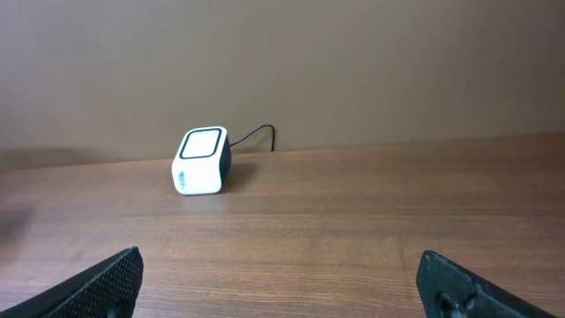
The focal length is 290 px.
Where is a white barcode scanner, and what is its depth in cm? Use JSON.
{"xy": [203, 159], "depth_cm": 50.3}
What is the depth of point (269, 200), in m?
0.470
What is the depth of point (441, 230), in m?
0.354
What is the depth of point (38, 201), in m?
0.586
